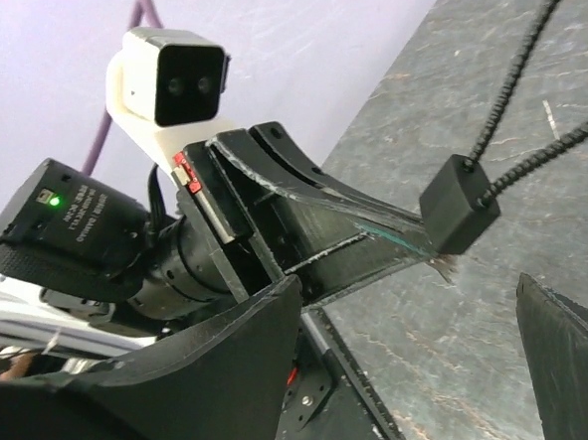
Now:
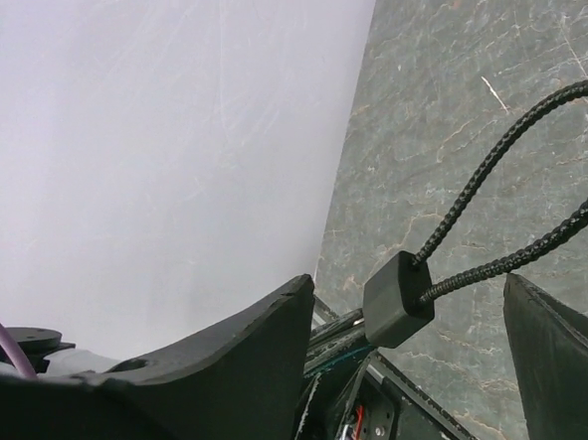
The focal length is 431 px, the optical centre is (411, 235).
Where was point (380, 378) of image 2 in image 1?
[324, 349]
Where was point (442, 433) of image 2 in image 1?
[374, 426]
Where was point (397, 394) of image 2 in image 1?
[338, 371]
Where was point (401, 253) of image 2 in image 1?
moved
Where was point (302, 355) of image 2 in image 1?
on the gripper
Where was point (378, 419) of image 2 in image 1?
[310, 388]
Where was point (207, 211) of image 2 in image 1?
hidden
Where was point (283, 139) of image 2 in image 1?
[306, 70]
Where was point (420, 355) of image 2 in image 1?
[377, 342]
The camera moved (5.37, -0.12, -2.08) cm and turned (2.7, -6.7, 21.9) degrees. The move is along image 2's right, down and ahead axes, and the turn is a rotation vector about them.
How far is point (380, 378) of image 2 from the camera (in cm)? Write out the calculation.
Same point in image 1: (324, 349)
Lens distortion: small
Without the rotation = (324, 349) rotated by (-2.7, 6.7, -21.9) degrees = (426, 384)
Disparity in x = 426 - 380 = 46 px
Pixels from centre = 426 - 411 = 15 px
Depth = (focal length * move right - pixels from centre * move ahead) / disparity = (431 * 5.37 - 15 * (-2.08)) / 46 = (2314.47 - (-31.2)) / 46 = 2345.67 / 46 = 51.0 cm
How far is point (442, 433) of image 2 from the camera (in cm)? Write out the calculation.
Same point in image 1: (374, 426)
Lens distortion: small
Without the rotation = (374, 426) rotated by (-2.7, 6.7, -21.9) degrees = (503, 442)
Disparity in x = 503 - 442 = 61 px
Pixels from centre = 503 - 411 = 92 px
Depth = (focal length * move right - pixels from centre * move ahead) / disparity = (431 * 5.37 - 92 * (-2.08)) / 61 = (2314.47 - (-191.36)) / 61 = 2505.83 / 61 = 41.1 cm
